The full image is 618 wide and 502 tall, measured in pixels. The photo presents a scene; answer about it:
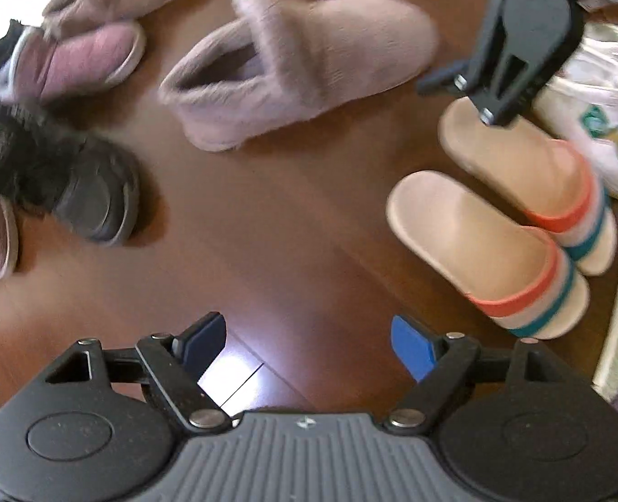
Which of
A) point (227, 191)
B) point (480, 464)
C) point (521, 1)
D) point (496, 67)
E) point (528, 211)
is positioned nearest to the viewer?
point (480, 464)

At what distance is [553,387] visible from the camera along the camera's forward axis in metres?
0.06

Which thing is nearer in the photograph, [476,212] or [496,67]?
[496,67]

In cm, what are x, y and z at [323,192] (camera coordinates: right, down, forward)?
(1.4, -5.5, 31.9)

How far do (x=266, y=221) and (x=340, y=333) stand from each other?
0.423ft

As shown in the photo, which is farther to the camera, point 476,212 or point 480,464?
point 476,212

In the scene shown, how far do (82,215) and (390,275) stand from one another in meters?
0.32

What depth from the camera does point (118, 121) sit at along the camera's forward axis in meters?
0.36

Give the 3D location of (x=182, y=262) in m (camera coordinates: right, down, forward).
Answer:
(-0.133, 0.012, 0.342)

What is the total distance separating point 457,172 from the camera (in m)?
0.30

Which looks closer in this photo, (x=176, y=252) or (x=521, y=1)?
(x=521, y=1)

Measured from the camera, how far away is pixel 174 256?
1.126 feet

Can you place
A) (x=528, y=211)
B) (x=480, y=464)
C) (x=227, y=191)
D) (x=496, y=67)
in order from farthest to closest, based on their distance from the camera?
1. (x=227, y=191)
2. (x=528, y=211)
3. (x=496, y=67)
4. (x=480, y=464)

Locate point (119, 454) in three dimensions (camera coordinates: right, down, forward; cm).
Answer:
(-3.4, 3.7, 4.7)

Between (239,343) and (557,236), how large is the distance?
0.33 metres

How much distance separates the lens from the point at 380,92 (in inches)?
12.23

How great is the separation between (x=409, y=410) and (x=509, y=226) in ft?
0.89

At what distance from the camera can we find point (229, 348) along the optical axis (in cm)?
33.4

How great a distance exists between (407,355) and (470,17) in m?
0.38

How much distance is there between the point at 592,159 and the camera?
24.5cm

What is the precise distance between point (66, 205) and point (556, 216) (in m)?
0.48

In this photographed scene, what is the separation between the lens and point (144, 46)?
34.5cm

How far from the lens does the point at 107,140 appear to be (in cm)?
34.1
